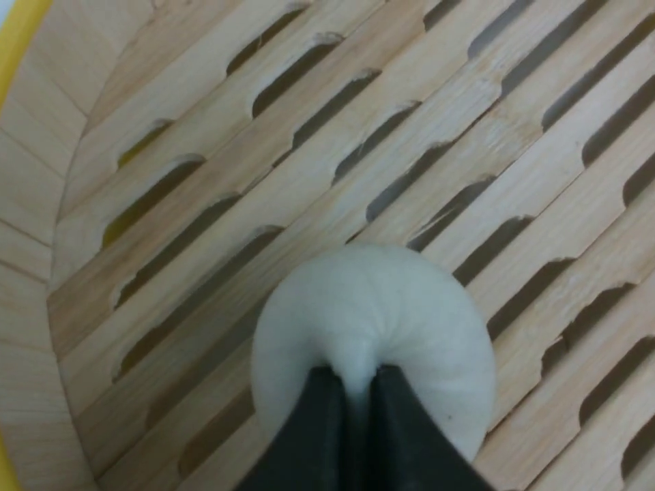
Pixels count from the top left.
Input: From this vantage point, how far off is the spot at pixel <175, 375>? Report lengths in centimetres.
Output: The depth is 15.3 centimetres.
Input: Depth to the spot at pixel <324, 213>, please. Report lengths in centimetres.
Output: The depth is 16.3 centimetres.
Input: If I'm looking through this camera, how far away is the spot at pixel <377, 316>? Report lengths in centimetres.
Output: It's roughly 12.1 centimetres from the lens.
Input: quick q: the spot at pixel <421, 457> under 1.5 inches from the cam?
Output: No.
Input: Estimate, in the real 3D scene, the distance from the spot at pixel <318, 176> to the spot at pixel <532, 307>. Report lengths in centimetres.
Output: About 6.4 centimetres, straight-line.
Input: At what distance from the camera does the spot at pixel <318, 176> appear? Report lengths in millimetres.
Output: The camera is 165 millimetres from the spot at pixel <318, 176>.
